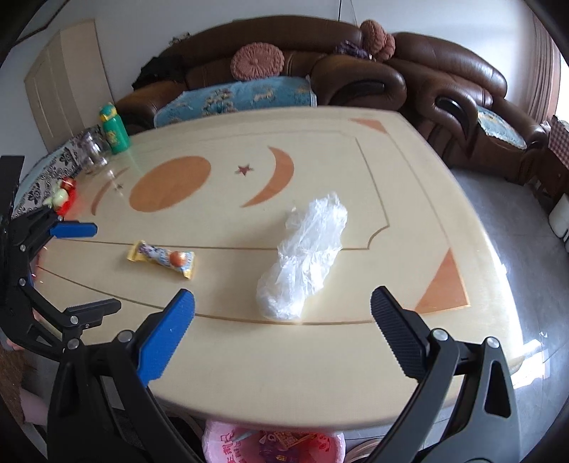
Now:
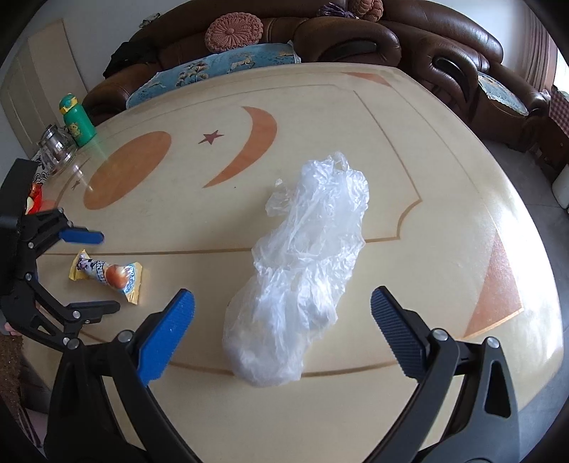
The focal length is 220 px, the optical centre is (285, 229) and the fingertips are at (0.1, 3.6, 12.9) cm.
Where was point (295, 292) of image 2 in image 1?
[301, 266]
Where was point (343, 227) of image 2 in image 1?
[330, 237]
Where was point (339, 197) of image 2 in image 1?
[328, 219]
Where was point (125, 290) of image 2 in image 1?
[183, 268]
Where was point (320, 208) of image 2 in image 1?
[317, 225]
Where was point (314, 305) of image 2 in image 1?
[311, 274]
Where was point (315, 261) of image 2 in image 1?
[313, 252]
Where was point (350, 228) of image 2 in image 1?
[334, 238]
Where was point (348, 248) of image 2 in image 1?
[332, 248]
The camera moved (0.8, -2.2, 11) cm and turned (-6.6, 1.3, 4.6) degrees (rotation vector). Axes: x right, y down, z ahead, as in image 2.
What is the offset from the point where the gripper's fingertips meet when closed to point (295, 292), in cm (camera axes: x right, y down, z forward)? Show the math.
In image 1: (301, 266)
Lens distortion: small
With the camera's turn undone = (301, 266) rotated by (6.6, -1.3, -4.6) degrees = (298, 239)
Parallax in y = 239 - 292 = -53 px
Pixels from centre = 239 - 229 = 10 px
Depth = (focal length * move down - pixels from centre * move ahead) / parallax = (220 * (-2.2) - 10 * 11) / (-53) = (-484 - 110) / (-53) = -594 / (-53) = 11.2 cm
Right of the camera = (x - centre x) * depth / focal length = (295 - 285) * 11.2 / 220 = 0.5 cm
Down from the camera = (y - centre y) * depth / focal length = (292 - 229) * 11.2 / 220 = 3.2 cm
Offset = (right, down, depth) - fingertips = (0.5, 3.2, 11.2) - (0.1, 3.6, 12.9) = (0.4, -0.4, -1.7) cm
If I closed now, would that point be between the fingertips? yes
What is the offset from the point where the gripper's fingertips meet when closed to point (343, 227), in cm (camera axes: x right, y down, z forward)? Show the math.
In image 1: (330, 237)
Lens distortion: too large to triangulate
Estimated depth ~ 13.4 cm
Right of the camera = (x - centre x) * depth / focal length = (343 - 285) * 13.4 / 220 = 3.5 cm
Down from the camera = (y - centre y) * depth / focal length = (227 - 229) * 13.4 / 220 = -0.1 cm
Offset = (right, down, depth) - fingertips = (3.5, -0.1, 13.4) - (0.1, 3.6, 12.9) = (3.4, -3.7, 0.5) cm
If I closed now, would that point be between the fingertips? no
